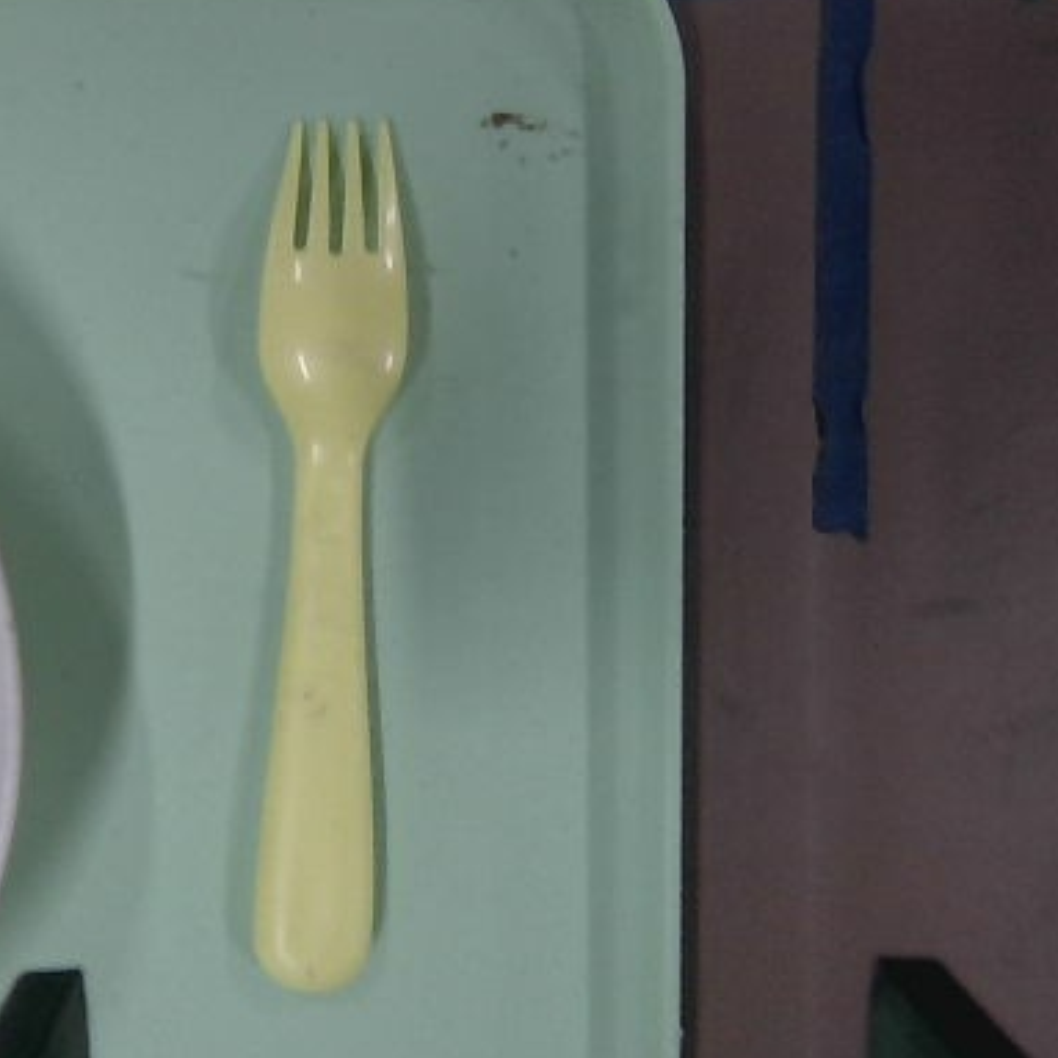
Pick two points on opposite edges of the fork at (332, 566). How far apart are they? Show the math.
Real size ≈ 15.8 cm
Edges: (331, 990), (335, 128)
Size in pixels = √((335 − 331)² + (990 − 128)²) = 862 px
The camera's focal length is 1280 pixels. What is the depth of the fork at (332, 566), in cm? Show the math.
Depth = focal length × real size ÷ size in pixels = 1280 × 15.8 ÷ 862 = 23.5 cm
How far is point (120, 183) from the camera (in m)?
0.23
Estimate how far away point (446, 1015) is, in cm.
24.7
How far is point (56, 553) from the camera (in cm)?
23.3
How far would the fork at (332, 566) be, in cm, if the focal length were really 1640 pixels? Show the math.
Depth = focal length × real size ÷ size in pixels = 1640 × 15.8 ÷ 862 = 30.1 cm
